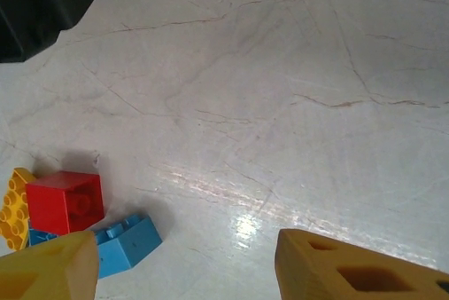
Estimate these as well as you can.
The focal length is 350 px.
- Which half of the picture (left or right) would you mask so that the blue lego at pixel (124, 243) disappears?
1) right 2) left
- 2
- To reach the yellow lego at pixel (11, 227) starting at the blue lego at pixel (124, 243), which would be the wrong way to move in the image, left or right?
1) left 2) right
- 2
